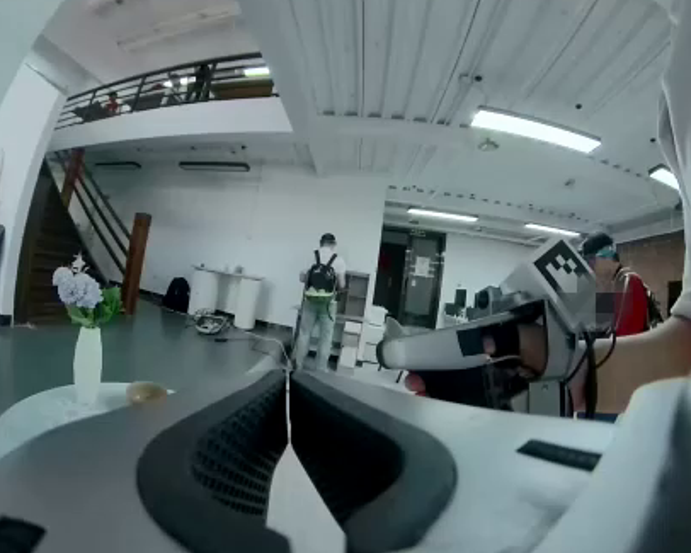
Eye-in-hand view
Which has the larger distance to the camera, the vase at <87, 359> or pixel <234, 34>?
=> Pixel <234, 34>
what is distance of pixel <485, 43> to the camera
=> Approx. 1.35 m
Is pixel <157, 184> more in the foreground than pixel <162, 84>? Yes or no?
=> No
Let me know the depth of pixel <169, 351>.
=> Approx. 1.93 m
